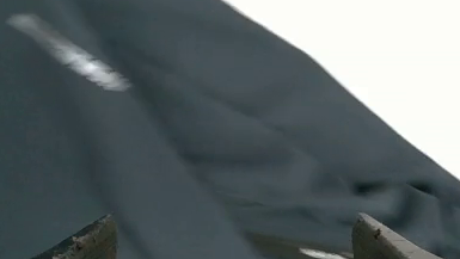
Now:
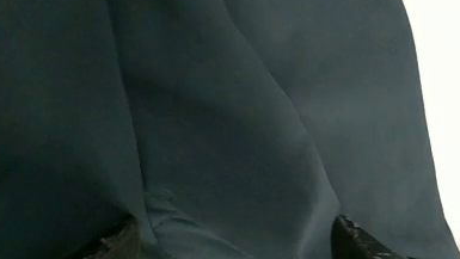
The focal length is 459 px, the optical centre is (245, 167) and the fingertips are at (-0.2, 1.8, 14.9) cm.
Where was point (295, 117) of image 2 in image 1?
[262, 127]
